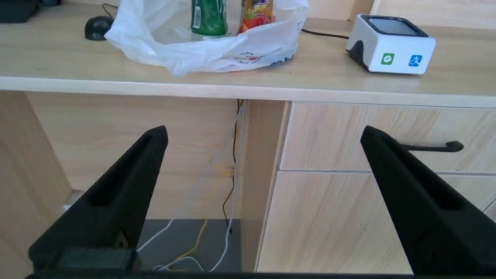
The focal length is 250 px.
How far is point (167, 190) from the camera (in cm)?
114.7
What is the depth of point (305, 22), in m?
0.628
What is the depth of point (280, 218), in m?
0.529
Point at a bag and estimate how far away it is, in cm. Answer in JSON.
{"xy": [194, 50], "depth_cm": 29.7}
